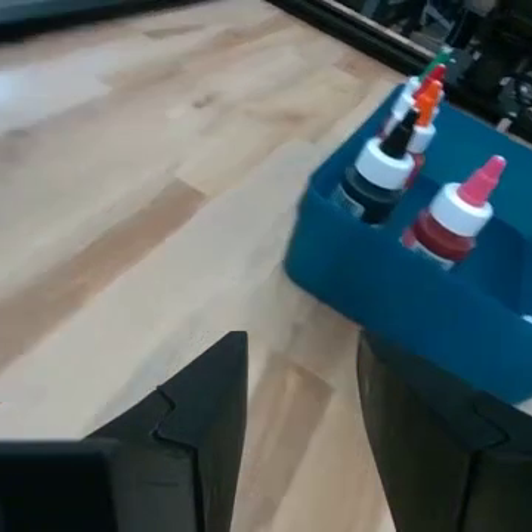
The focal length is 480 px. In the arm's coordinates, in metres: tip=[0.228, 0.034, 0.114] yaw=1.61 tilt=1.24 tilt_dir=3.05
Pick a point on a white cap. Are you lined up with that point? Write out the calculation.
White cap: pixel (386, 170)
Where the gripper would land if lowered vertically: below the picture
Error right in the picture ≈ 0.064 m
Error up in the picture ≈ 0.154 m
Picture right, in the arm's axes = (cos(yaw), sin(yaw)) = (cos(1.61), sin(1.61)) = (-0.039, 0.999)
Picture up, in the arm's axes = (-sin(yaw), cos(yaw)) = (-0.999, -0.039)
Move = error right × picture right + error up × picture up = 0.064 × (-0.039, 0.999) + 0.154 × (-0.999, -0.039) = (-0.156, 0.058) m
New position = tip + move = (0.228, 0.034) + (-0.156, 0.058) = (0.072, 0.092) m
Distance to move = √((-0.156)² + 0.058²) = 0.166 m
Lined up (within 0.02 m)? 0.166 ≥ 0.02, so no
